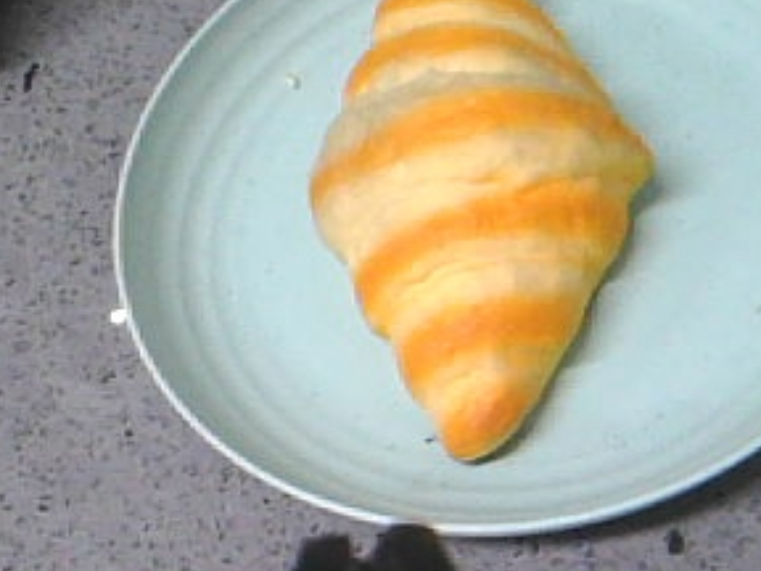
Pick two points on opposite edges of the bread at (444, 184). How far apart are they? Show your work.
True size ≈ 7.6 cm
Edges: (332, 126), (607, 268)
Size in pixels = sqrt((607 - 332)^2 + (268 - 126)^2) = 309 px
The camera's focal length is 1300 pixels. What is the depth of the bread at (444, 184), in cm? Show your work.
Distance from the camera = focal length * true size / size in pixels = 1300 * 7.6 / 309 = 32.0 cm
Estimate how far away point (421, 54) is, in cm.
32.4
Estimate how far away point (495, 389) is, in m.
0.293
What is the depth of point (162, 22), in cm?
42.3
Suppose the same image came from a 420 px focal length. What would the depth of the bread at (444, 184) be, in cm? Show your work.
Distance from the camera = focal length * true size / size in pixels = 420 * 7.6 / 309 = 10.3 cm
